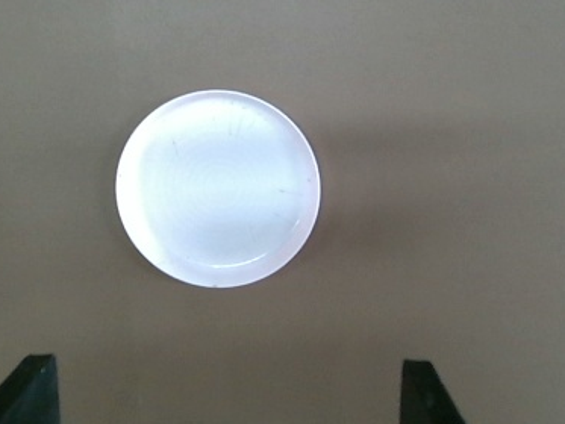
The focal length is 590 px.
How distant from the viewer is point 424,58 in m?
0.524

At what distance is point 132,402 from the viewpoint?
61.0 centimetres

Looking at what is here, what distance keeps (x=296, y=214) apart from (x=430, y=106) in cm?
16.0

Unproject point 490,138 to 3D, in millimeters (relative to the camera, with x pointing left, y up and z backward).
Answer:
(-194, 69, -547)

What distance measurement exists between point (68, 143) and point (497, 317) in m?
0.450

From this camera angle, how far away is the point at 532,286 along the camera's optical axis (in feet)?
1.937

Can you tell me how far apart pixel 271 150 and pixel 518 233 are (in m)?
0.254

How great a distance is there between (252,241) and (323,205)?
76 millimetres

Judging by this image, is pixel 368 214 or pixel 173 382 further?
pixel 173 382

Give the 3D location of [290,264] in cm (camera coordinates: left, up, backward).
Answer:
(-0.7, -4.9, -57.4)

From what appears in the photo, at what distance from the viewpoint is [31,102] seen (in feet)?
1.714

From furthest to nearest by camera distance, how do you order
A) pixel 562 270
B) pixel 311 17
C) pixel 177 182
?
1. pixel 562 270
2. pixel 177 182
3. pixel 311 17

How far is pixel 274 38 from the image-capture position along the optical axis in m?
0.514

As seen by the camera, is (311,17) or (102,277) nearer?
(311,17)

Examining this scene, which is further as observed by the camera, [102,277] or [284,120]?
[102,277]

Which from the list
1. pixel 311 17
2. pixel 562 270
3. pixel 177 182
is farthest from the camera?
pixel 562 270

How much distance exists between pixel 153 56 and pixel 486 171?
32.8 centimetres

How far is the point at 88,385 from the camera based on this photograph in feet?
1.979

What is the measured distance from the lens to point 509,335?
23.79 inches

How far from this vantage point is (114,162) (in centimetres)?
54.1

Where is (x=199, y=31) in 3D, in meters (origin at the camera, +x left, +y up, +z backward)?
(0.074, 0.162, -0.510)

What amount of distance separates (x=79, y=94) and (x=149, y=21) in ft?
0.302

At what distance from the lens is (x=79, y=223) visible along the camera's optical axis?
1.824 feet
